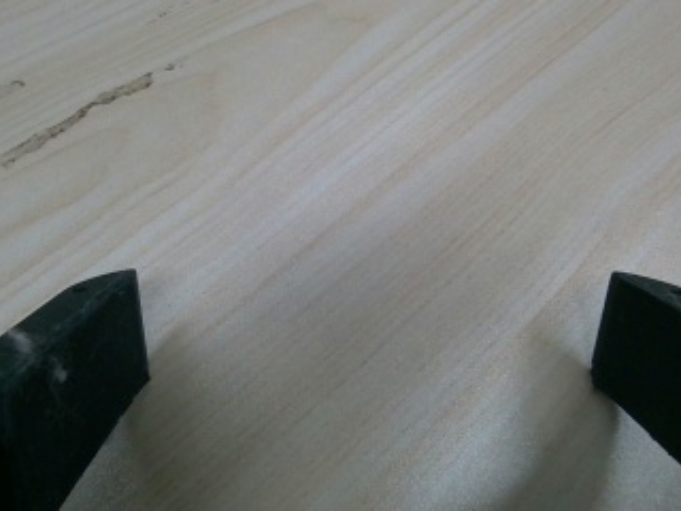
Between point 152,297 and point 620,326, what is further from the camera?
point 152,297

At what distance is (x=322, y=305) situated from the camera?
0.351 feet

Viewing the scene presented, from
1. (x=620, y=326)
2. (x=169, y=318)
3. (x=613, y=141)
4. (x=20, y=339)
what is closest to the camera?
(x=20, y=339)

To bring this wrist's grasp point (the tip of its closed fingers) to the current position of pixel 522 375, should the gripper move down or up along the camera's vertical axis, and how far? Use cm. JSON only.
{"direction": "down", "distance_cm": 1.9}

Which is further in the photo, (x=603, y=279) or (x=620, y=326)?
(x=603, y=279)

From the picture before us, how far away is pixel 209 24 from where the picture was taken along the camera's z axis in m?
0.146

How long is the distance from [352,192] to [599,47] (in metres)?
0.094

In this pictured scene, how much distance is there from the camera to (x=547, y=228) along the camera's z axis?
117mm

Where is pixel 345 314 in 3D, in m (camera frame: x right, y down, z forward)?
(0.001, 0.013, 0.106)

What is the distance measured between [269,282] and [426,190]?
0.155ft

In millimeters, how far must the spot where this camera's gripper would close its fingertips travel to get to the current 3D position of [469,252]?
26

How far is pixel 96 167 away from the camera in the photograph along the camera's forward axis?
4.81 inches

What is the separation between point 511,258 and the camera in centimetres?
11.3

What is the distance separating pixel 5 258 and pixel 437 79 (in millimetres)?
126

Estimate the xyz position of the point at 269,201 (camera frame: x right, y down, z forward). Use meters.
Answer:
(-0.018, -0.014, 0.119)

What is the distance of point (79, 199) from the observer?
118 mm

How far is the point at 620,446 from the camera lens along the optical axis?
9.6 centimetres

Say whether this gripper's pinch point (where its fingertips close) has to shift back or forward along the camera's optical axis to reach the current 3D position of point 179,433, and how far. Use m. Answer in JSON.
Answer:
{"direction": "back", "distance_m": 0.019}

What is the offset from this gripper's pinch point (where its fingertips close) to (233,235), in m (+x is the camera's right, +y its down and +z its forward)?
(-0.033, -0.013, 0.000)

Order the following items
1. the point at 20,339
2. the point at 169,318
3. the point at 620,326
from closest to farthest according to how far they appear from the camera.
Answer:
the point at 20,339
the point at 620,326
the point at 169,318

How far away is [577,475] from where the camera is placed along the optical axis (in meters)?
0.094

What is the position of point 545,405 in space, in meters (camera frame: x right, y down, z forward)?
(0.044, 0.032, 0.099)

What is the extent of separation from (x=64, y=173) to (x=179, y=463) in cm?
8.1

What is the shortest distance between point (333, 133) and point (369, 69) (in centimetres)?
2.7

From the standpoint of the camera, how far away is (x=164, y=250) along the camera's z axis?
112 mm

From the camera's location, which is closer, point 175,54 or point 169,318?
point 169,318

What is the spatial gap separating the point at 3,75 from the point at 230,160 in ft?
0.258
